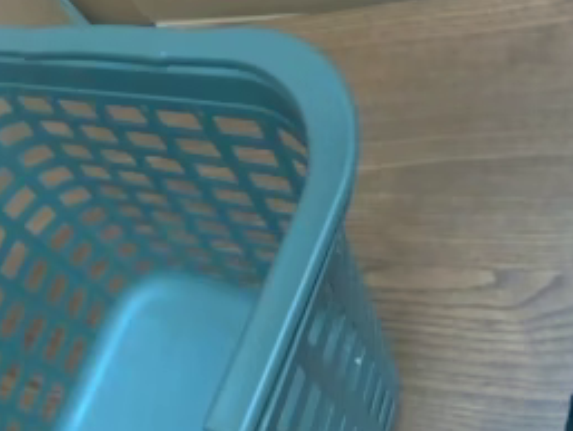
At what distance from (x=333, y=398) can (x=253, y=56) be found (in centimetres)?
15.5

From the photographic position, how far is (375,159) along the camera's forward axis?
58.8cm

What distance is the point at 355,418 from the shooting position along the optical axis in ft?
1.24

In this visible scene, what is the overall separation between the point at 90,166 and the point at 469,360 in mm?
270

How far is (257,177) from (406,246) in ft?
0.63

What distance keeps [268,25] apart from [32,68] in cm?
38.5

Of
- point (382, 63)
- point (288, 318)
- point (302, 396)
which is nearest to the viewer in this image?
point (288, 318)

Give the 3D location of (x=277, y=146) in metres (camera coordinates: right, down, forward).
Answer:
(-0.005, -0.032, 0.335)

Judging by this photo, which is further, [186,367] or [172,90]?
[186,367]

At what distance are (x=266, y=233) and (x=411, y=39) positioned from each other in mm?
288

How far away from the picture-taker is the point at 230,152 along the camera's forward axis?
1.176ft

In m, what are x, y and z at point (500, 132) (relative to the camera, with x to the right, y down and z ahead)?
(0.155, -0.062, 0.561)

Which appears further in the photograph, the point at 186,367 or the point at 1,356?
the point at 186,367

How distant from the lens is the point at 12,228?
47.1 centimetres

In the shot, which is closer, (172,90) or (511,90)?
(172,90)

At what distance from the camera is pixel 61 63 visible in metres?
0.35

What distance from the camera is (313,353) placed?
30.0cm

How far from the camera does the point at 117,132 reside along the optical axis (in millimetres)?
389

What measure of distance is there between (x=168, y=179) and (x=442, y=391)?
8.71 inches

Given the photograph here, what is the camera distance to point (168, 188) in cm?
43.1

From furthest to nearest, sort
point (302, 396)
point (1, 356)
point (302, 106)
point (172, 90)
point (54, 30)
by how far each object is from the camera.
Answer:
point (1, 356) > point (54, 30) > point (172, 90) > point (302, 396) > point (302, 106)

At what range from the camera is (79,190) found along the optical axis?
48.4cm

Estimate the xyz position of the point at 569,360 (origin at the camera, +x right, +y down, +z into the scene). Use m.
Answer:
(0.165, 0.085, 0.473)
